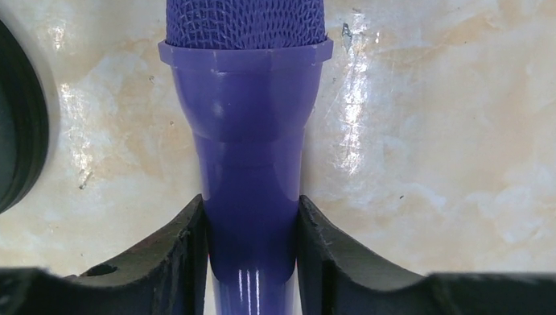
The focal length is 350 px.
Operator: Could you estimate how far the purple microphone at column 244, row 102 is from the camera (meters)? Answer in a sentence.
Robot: The range from the camera to the purple microphone at column 244, row 102 is 0.095 m.
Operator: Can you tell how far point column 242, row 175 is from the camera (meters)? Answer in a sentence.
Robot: In camera coordinates, point column 242, row 175 has a depth of 0.109 m.
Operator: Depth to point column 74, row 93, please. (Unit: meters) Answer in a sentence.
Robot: From the viewpoint of this photo, point column 74, row 93 is 0.132 m away.
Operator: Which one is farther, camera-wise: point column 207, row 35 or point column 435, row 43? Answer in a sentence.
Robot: Of point column 207, row 35 and point column 435, row 43, the one sitting further away is point column 435, row 43.
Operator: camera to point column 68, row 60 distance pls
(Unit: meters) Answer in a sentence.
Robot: In camera coordinates, point column 68, row 60 has a depth of 0.128 m.
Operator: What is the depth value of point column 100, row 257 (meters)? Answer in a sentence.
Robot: Looking through the camera, point column 100, row 257 is about 0.162 m away.
